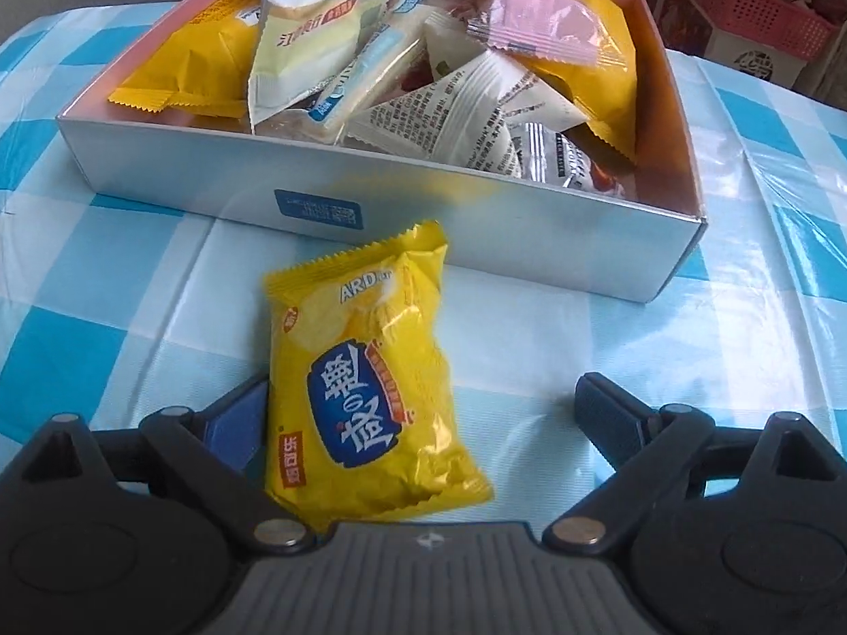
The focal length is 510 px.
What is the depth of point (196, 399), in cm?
15.1
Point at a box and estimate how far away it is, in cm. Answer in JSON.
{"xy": [600, 243], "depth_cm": 15.8}
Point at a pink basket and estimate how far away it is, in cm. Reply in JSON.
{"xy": [737, 7], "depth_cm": 70.6}
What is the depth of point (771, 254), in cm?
19.9
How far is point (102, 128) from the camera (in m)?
0.166
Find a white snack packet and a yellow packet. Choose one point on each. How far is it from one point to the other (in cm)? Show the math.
White snack packet: at (313, 26), depth ≈ 18.4 cm
Yellow packet: at (362, 437), depth ≈ 10.5 cm
Gap in the image plane ≈ 13.7 cm
Depth gap = 18.4 − 10.5 = 7.9 cm
Straight-line distance = √(gap in the image plane² + depth gap²) = √(13.7² + 7.9²) = 15.8 cm
